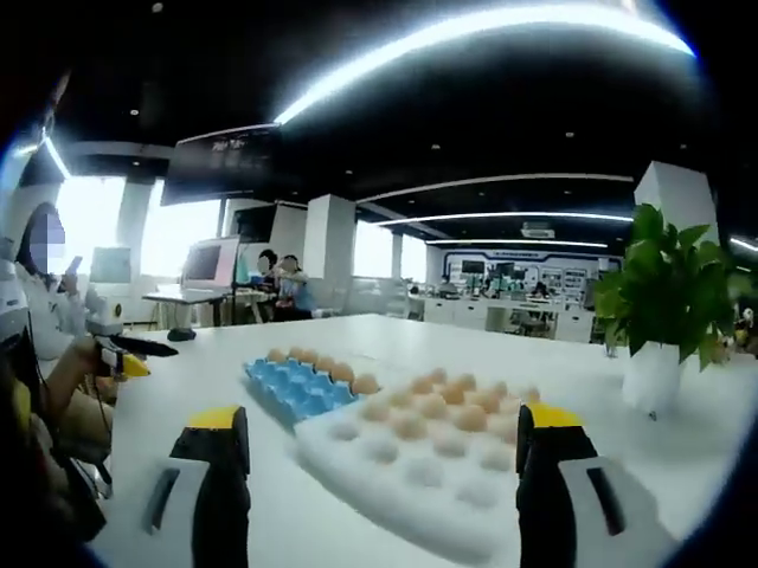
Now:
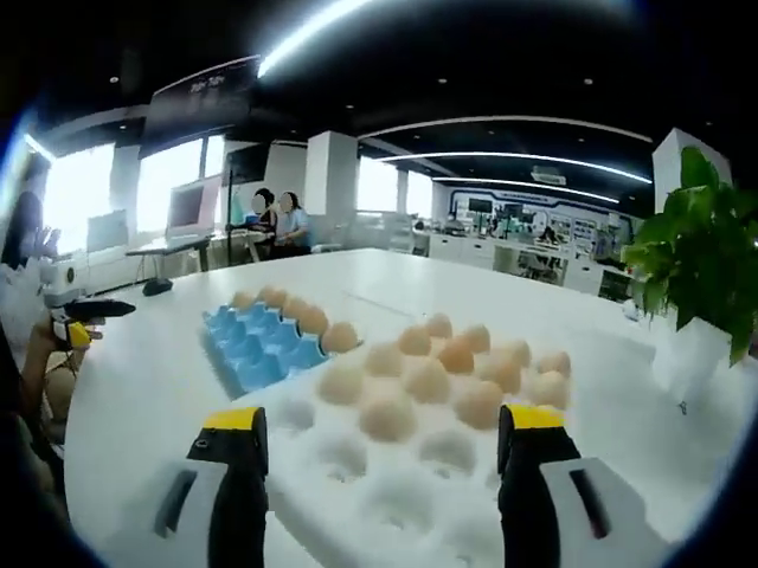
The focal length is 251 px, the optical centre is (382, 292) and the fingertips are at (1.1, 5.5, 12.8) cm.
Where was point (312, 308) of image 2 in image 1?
[339, 364]
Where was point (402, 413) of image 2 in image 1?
[419, 428]
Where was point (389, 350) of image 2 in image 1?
[404, 391]
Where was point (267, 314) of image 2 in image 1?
[301, 367]
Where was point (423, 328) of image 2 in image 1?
[427, 376]
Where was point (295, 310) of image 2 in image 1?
[326, 365]
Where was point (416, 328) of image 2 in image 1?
[421, 378]
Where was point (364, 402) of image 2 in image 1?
[392, 423]
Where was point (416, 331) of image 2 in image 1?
[422, 379]
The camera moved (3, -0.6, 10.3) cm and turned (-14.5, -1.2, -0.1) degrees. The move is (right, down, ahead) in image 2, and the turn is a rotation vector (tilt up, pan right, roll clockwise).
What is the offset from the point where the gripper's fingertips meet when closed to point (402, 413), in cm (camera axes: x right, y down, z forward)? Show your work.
Match in image 1: (419, 428)
Lens distortion: too large to triangulate
Estimated depth ≈ 16.1 cm
Right of the camera ≈ 1.4 cm
Down from the camera ≈ 8.5 cm
From the fingertips = (right, down, depth) - fingertips = (1.4, 8.5, 16.1) - (1.1, 5.5, 12.8) = (0.3, 3.0, 3.3) cm
Is that point where the fingertips would close? no
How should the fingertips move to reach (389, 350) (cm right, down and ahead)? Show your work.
Match in image 1: (404, 391)
Lens distortion: too large to triangulate
Estimated depth ≈ 24.0 cm
Right of the camera ≈ 0.6 cm
Down from the camera ≈ 5.7 cm
From the fingertips = (right, down, depth) - fingertips = (0.6, 5.7, 24.0) - (1.1, 5.5, 12.8) = (-0.5, 0.2, 11.2) cm
Is that point where the fingertips would close? no
